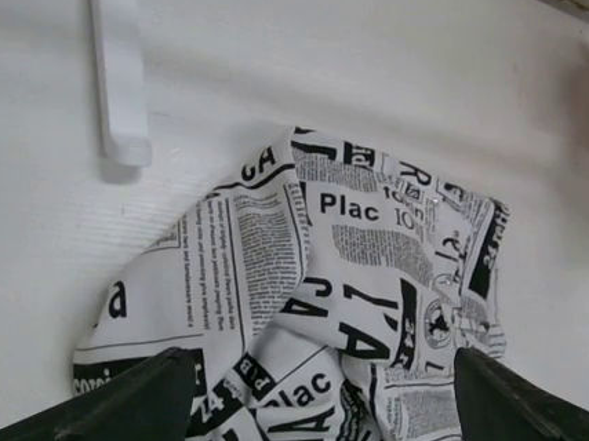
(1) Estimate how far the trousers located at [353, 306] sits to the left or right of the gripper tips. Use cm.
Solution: Right 1.5 centimeters.
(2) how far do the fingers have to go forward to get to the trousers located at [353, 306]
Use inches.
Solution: About 6.8 inches.
